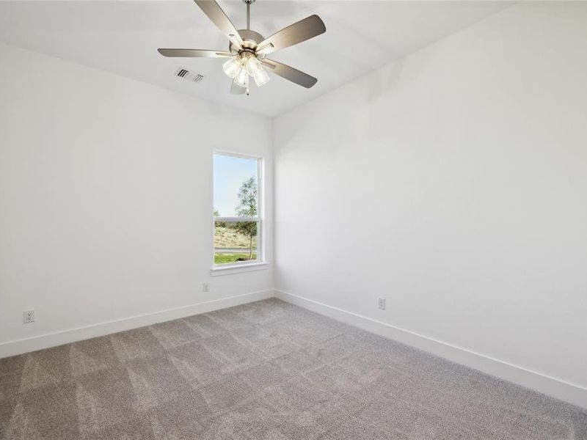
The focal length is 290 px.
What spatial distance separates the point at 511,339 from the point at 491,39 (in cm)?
241

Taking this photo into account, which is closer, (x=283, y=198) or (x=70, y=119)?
(x=70, y=119)

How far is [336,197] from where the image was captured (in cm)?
362

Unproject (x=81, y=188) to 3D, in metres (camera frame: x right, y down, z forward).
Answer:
(-2.21, -0.33, 3.10)

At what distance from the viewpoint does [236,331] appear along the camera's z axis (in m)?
3.25

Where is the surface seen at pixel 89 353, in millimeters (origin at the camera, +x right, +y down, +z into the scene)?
(-1918, 1254, 2795)

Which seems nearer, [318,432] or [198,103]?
[318,432]

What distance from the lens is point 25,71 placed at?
2839mm

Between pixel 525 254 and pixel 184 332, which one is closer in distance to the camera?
pixel 525 254

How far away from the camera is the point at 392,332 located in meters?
2.97

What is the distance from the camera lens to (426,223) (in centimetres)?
271

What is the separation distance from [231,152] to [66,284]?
2459 mm

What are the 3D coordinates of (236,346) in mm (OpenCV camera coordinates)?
(-557, 1254, 2878)

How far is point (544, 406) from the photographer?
6.17 feet

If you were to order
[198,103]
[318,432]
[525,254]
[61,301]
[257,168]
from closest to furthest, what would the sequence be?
[318,432]
[525,254]
[61,301]
[198,103]
[257,168]

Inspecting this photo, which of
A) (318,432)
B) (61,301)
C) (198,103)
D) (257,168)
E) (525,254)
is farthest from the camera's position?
(257,168)

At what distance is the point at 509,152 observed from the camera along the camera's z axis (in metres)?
2.17

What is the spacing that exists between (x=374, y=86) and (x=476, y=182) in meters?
1.54

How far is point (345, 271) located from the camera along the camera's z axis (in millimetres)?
3496

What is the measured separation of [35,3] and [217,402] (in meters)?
3.23

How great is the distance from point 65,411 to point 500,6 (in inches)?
168

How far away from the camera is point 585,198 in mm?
1846

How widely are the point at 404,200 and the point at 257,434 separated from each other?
2.31 m
